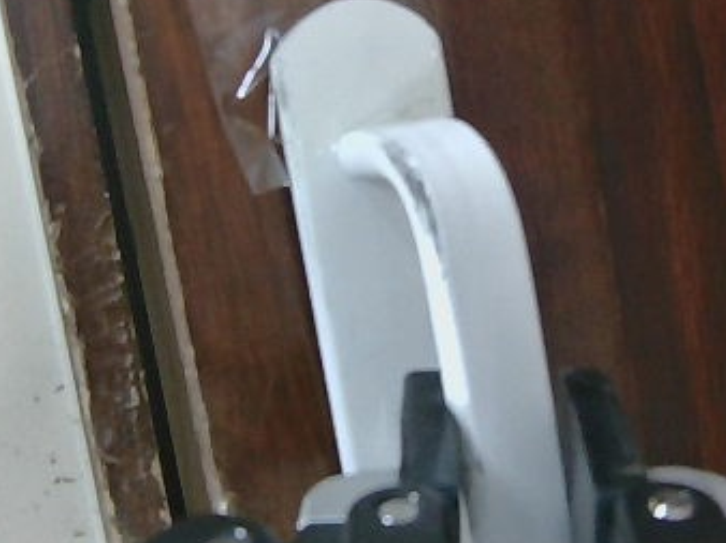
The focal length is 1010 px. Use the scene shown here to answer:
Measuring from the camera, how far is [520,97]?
18.5cm

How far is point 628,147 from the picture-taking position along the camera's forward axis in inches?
9.52

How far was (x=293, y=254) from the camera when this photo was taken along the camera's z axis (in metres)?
0.169

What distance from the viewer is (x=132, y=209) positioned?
0.687 ft

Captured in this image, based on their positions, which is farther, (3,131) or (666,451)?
(666,451)

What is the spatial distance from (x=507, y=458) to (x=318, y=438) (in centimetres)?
4.3

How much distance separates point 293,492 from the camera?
0.173 m

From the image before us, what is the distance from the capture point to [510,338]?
13.9 cm

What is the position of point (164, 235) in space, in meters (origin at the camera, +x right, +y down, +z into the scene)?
(-0.032, -0.006, 0.164)

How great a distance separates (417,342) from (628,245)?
0.098 meters

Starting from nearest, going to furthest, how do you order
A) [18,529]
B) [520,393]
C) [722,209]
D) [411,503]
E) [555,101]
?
[411,503] → [520,393] → [555,101] → [18,529] → [722,209]

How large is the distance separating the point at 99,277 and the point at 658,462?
0.464 ft

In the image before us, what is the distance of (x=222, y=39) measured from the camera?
0.532 feet

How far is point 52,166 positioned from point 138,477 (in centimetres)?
6.6

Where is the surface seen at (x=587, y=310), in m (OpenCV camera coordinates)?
(0.045, 0.008, 0.200)

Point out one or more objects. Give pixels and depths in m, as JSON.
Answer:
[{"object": "white bar", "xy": [422, 194], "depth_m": 0.140}]

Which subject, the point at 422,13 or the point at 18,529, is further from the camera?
the point at 18,529

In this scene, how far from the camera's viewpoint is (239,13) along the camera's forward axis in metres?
0.163
